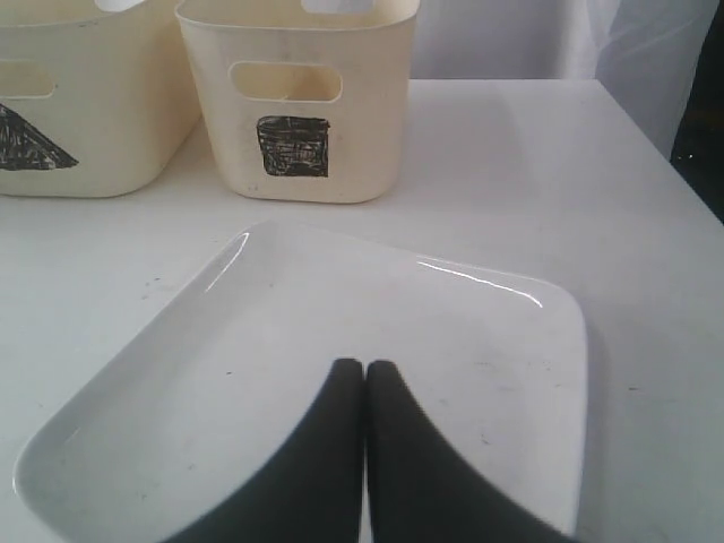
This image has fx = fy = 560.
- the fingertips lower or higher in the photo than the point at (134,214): lower
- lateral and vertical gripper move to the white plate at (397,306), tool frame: right: 0.026 m / down: 0.093 m
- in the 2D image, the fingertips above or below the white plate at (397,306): below
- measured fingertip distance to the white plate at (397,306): 0.251 m
